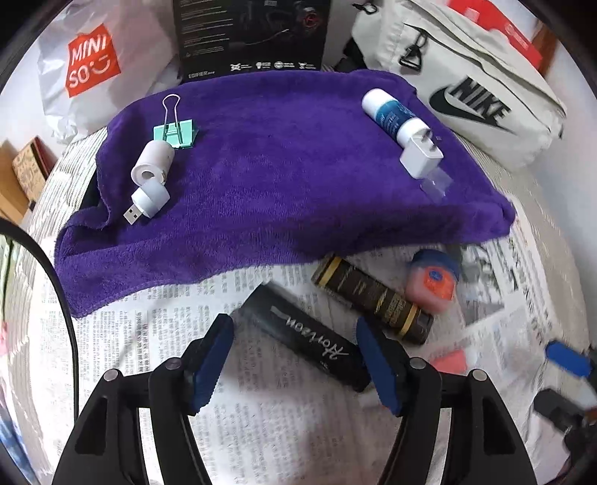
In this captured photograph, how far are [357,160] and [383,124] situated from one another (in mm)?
63

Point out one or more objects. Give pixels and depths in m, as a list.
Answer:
- black-and-gold tube [373, 299]: 0.122 m
- white USB gadget [147, 202]: 0.127 m
- white charger plug [422, 157]: 0.155 m
- white-and-blue bottle [392, 112]: 0.172 m
- purple towel [280, 187]: 0.157 m
- pink jar [433, 284]: 0.118 m

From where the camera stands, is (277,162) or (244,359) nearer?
(244,359)

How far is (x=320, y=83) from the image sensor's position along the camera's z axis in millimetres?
203

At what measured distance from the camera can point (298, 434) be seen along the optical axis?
0.316 feet

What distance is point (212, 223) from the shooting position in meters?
0.142

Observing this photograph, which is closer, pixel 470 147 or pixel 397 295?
pixel 397 295

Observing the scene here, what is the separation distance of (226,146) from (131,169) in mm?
91

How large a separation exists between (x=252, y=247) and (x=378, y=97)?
202mm

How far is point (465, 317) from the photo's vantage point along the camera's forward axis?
130 mm

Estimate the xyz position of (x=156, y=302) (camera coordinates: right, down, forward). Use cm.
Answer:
(-8.7, 2.7, 12.3)

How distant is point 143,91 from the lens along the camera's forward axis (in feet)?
0.656

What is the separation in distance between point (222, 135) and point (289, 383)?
0.666 feet

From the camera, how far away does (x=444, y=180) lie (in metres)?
0.147

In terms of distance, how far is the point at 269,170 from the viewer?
163 millimetres

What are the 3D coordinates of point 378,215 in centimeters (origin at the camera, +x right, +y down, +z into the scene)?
(4.4, -2.3, 11.3)

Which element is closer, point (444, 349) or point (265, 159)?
point (444, 349)

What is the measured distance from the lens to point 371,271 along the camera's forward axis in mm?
140
